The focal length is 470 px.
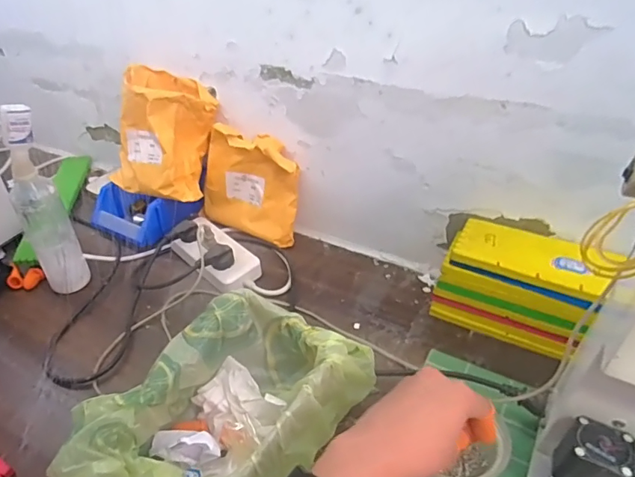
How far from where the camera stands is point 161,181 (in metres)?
0.708

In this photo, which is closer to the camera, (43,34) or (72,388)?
(72,388)

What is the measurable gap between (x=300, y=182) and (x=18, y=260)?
458 millimetres

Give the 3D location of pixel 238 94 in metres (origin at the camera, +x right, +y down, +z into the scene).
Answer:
(-0.122, -0.213, 0.695)

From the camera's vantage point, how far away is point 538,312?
1.900 feet

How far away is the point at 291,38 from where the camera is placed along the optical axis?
2.016ft

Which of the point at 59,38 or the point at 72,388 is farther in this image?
the point at 59,38

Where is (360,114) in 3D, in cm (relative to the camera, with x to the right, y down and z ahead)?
(5.0, -15.9, 63.1)

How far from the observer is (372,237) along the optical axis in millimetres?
744

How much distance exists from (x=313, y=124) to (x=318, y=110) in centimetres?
2.3

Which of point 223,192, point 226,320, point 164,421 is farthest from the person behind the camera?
point 223,192

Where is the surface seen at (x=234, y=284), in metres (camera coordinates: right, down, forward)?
(-0.123, 0.066, 0.662)

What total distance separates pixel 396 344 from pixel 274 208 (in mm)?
272

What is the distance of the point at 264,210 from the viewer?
0.738 m

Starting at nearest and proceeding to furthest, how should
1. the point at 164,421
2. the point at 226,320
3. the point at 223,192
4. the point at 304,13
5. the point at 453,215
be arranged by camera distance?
the point at 164,421, the point at 226,320, the point at 304,13, the point at 453,215, the point at 223,192

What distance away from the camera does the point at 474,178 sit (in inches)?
24.31

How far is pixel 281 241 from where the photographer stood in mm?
744

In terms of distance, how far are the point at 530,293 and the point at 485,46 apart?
0.898ft

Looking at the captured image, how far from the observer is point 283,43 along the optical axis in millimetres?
621

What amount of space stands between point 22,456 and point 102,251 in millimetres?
368

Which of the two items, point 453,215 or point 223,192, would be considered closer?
point 453,215

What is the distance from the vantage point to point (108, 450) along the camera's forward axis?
0.389 m

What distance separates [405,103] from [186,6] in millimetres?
338
